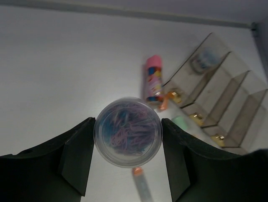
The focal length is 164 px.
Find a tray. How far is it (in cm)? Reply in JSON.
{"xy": [234, 90], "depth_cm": 45.4}
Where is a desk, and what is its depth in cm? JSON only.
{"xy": [63, 63], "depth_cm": 39.1}
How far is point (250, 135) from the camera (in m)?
0.49
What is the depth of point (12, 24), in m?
0.38
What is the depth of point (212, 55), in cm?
46.7
